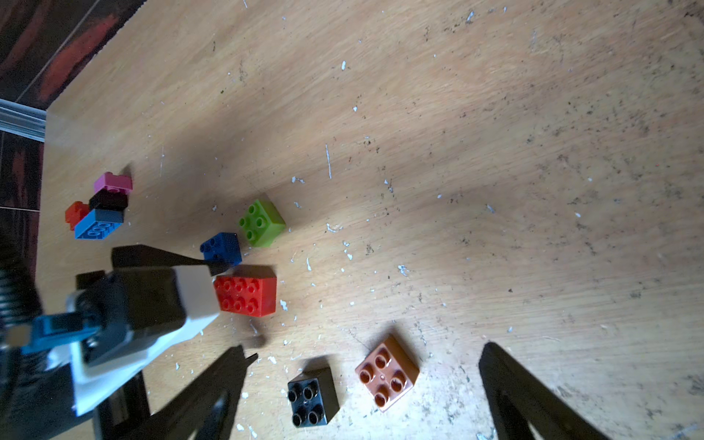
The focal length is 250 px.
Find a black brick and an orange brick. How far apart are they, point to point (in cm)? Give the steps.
Black brick: at (312, 396), depth: about 18.7 cm
Orange brick: at (387, 372), depth: about 17.0 cm
Gap in the image plane: about 6.1 cm
Depth gap = 18.7 - 17.0 = 1.7 cm
Total distance = sqrt(gap in the image plane^2 + depth gap^2) = sqrt(6.1^2 + 1.7^2) = 6.3 cm
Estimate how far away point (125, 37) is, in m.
0.446
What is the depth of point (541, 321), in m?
0.153
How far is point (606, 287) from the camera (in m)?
0.142
